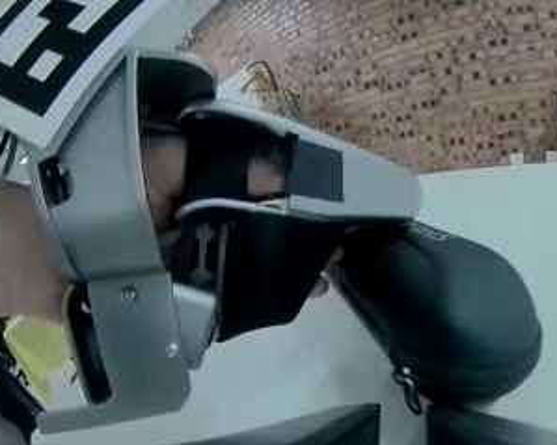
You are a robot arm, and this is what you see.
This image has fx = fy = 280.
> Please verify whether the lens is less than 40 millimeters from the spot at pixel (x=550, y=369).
no
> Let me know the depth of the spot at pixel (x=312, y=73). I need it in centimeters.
225.1 centimeters
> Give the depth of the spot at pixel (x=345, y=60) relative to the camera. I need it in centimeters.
200.5 centimeters
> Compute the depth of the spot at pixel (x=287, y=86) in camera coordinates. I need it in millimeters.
2461 millimeters
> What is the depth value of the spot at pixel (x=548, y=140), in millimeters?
1206 millimeters
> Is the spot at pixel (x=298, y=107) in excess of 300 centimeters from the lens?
no
